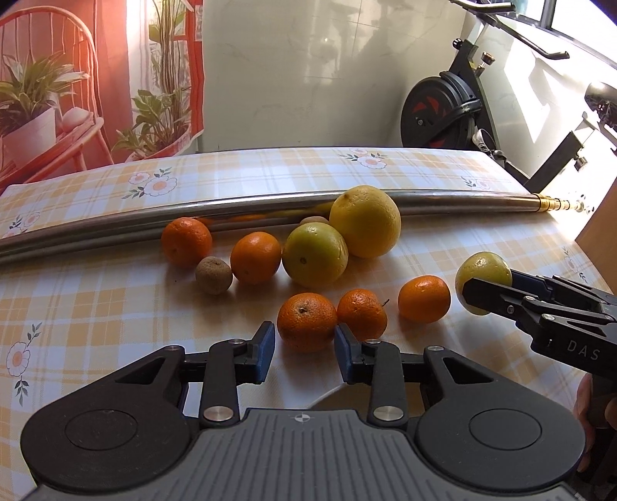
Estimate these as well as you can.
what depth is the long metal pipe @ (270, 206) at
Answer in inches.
9.2 inches.
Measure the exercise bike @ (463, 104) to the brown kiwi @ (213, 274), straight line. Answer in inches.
43.2 inches.
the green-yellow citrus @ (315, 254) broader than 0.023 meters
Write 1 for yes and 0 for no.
1
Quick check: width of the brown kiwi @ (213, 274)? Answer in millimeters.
26 millimeters.
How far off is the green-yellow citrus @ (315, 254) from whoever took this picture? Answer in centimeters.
18.8 centimeters.
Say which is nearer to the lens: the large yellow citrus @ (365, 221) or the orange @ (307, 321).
The orange.
